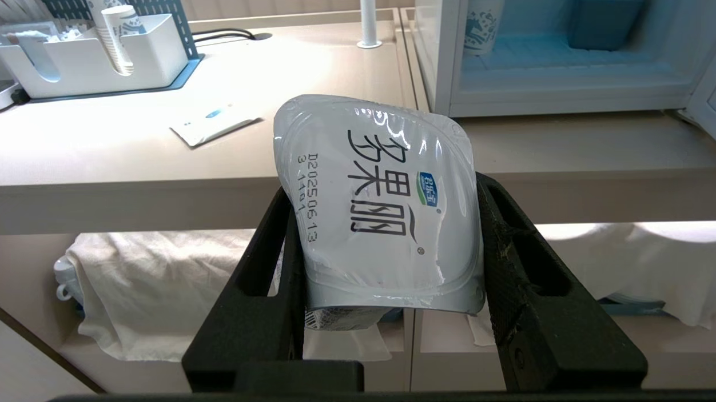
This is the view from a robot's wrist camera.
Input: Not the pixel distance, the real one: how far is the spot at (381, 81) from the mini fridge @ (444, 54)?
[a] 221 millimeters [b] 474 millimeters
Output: a
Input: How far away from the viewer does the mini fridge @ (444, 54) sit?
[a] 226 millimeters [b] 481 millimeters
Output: b
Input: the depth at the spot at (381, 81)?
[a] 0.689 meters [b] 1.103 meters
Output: a
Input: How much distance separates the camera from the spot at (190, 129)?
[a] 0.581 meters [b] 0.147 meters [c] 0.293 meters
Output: a
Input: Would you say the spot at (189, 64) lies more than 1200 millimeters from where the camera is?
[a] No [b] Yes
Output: a
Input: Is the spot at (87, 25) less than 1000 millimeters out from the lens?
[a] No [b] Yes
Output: b
